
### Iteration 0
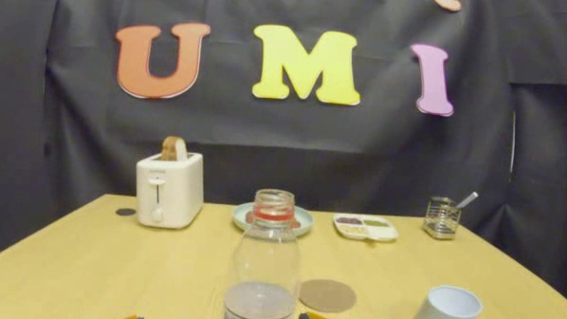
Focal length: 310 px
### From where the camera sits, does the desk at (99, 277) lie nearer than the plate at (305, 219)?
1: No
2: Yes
2


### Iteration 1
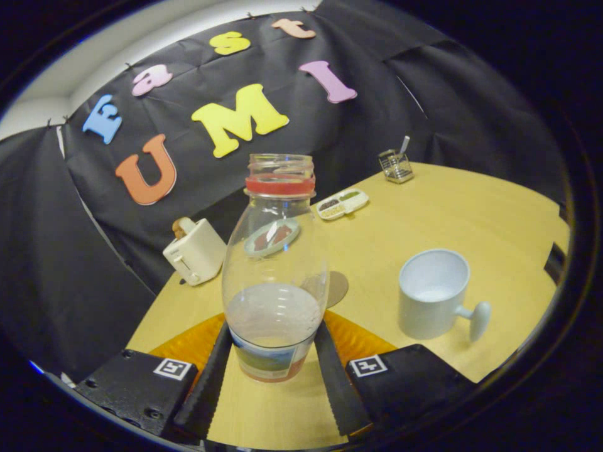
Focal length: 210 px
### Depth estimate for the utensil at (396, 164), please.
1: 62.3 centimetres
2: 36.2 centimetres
1

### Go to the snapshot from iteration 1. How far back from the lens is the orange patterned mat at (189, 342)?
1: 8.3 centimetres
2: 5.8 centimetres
1

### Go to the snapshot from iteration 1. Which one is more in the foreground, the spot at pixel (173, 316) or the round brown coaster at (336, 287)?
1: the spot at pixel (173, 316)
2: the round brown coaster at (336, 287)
2

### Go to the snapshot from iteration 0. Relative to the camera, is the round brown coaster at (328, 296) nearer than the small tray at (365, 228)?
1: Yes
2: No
1

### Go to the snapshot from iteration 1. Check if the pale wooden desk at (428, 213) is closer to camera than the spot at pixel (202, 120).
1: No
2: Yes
2

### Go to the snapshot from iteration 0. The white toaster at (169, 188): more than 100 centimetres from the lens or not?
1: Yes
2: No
2

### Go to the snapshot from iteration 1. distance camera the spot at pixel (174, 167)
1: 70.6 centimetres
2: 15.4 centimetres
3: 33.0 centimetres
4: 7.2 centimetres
1

